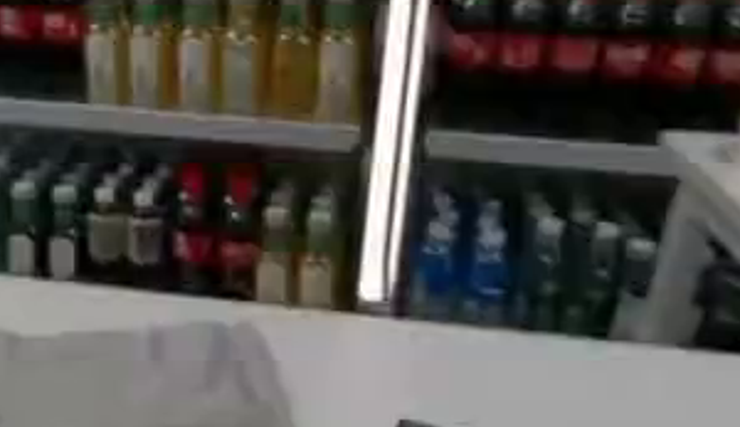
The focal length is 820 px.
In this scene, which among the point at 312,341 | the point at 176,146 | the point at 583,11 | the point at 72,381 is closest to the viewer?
the point at 72,381

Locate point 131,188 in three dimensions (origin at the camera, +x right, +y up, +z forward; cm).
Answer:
(-41.0, 4.4, 137.1)

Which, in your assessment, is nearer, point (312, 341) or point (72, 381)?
point (72, 381)

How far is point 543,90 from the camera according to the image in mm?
1269

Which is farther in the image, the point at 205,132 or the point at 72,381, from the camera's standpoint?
the point at 205,132

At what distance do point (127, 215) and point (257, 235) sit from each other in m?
0.220

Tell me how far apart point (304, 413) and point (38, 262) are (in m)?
1.061

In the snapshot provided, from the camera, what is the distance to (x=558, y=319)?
1.351m

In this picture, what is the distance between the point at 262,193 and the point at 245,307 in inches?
35.17

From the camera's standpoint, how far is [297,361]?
1.562 ft

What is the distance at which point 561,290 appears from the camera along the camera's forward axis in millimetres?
1335

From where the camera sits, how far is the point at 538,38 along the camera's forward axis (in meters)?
1.243

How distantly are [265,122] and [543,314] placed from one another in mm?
529

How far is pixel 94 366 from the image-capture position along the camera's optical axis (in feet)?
1.455

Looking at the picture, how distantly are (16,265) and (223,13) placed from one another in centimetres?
55.3

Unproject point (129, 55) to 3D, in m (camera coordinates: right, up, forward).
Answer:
(-0.374, 0.246, 1.248)

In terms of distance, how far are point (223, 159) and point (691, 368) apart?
38.98 inches

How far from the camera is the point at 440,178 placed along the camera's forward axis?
145.8 centimetres

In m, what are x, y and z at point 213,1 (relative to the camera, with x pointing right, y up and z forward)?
(-0.240, 0.321, 1.244)

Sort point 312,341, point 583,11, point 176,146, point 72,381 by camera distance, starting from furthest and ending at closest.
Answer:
1. point 176,146
2. point 583,11
3. point 312,341
4. point 72,381

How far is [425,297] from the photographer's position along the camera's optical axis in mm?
1304

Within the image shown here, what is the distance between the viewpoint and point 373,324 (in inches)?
20.89

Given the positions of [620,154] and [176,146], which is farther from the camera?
[176,146]
